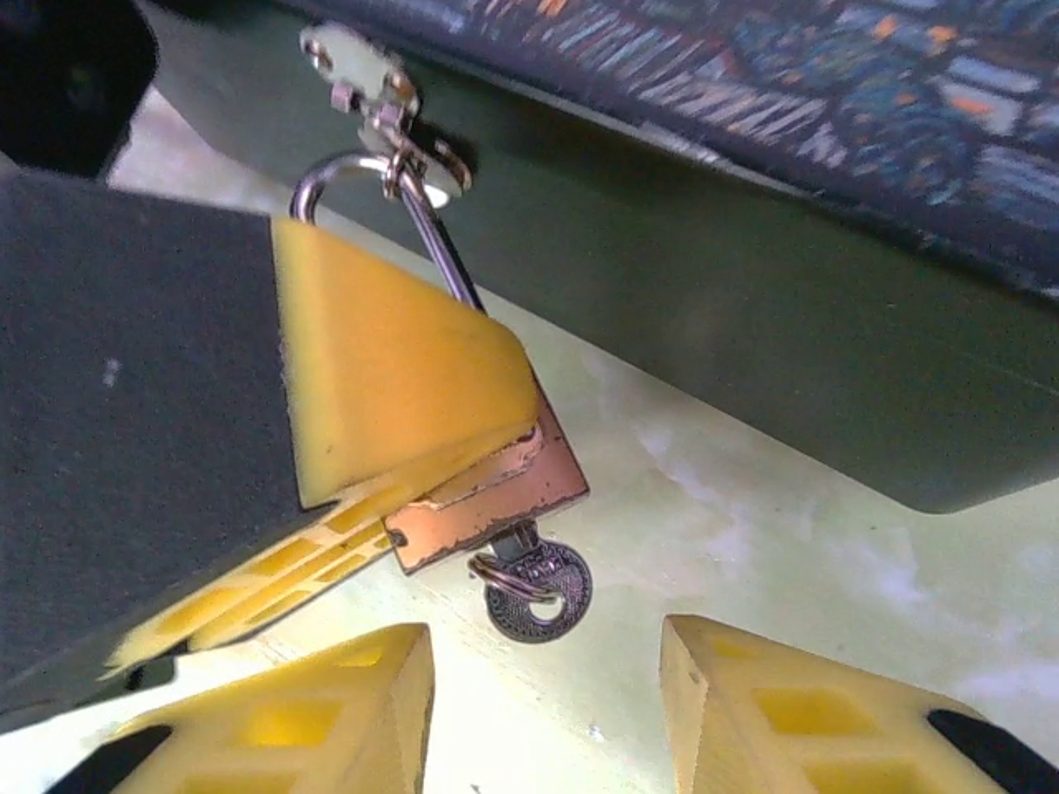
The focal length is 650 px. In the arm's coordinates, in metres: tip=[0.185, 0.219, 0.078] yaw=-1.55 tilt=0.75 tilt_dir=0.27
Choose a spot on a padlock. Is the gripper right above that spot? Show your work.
Padlock: at (497, 483)
Spot straight below the gripper: (546, 650)
Offset right in the image ≈ -0.005 m
Offset up in the image ≈ 0.023 m
Image right, in the arm's axes = (cos(yaw), sin(yaw)) = (cos(-1.55), sin(-1.55)) = (0.021, -1.000)
Image up, in the arm's axes = (-sin(yaw), cos(yaw)) = (1.000, 0.021)
Move = offset right · image right + offset up · image up = -0.005 · (0.021, -1.000) + 0.023 · (1.000, 0.021) = (0.023, 0.005) m
Goal = tip + move = (0.185, 0.219) + (0.023, 0.005) = (0.208, 0.224) m
Length of the move = √(0.023² + 0.005²) = 0.024 m
Lined up (within 0.02 m)? 0.024 ≥ 0.02, so no
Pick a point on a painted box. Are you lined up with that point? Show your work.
Painted box: at (778, 100)
Spot straight below the gripper: (546, 650)
Offset right in the image ≈ 0.036 m
Offset up in the image ≈ 0.063 m
Image right, in the arm's axes = (cos(yaw), sin(yaw)) = (cos(-1.55), sin(-1.55)) = (0.021, -1.000)
Image up, in the arm's axes = (-sin(yaw), cos(yaw)) = (1.000, 0.021)
Move = offset right · image right + offset up · image up = 0.036 · (0.021, -1.000) + 0.063 · (1.000, 0.021) = (0.064, -0.035) m
Goal = tip + move = (0.185, 0.219) + (0.064, -0.035) = (0.249, 0.184) m
Length of the move = √(0.064² + (-0.035)²) = 0.073 m
Lined up (within 0.02 m)? 0.073 ≥ 0.02, so no
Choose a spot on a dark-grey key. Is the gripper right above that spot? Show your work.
Dark-grey key: at (538, 599)
Spot straight below the gripper: (546, 650)
Offset right in the image ≈ -0.001 m
Offset up in the image ≈ 0.007 m
Image right, in the arm's axes = (cos(yaw), sin(yaw)) = (cos(-1.55), sin(-1.55)) = (0.021, -1.000)
Image up, in the arm's axes = (-sin(yaw), cos(yaw)) = (1.000, 0.021)
Move = offset right · image right + offset up · image up = -0.001 · (0.021, -1.000) + 0.007 · (1.000, 0.021) = (0.007, 0.001) m
Goal = tip + move = (0.185, 0.219) + (0.007, 0.001) = (0.192, 0.220) m
Length of the move = √(0.007² + 0.001²) = 0.007 m
Lined up (within 0.02 m)? 0.007 < 0.02, so yes
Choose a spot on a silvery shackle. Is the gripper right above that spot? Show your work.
Silvery shackle: at (434, 248)
Spot straight below the gripper: (546, 650)
Offset right in the image ≈ -0.016 m
Offset up in the image ≈ 0.063 m
Image right, in the arm's axes = (cos(yaw), sin(yaw)) = (cos(-1.55), sin(-1.55)) = (0.021, -1.000)
Image up, in the arm's axes = (-sin(yaw), cos(yaw)) = (1.000, 0.021)
Move = offset right · image right + offset up · image up = -0.016 · (0.021, -1.000) + 0.063 · (1.000, 0.021) = (0.063, 0.017) m
Goal = tip + move = (0.185, 0.219) + (0.063, 0.017) = (0.248, 0.236) m
Length of the move = √(0.063² + 0.017²) = 0.065 m
Lined up (within 0.02 m)? 0.065 ≥ 0.02, so no
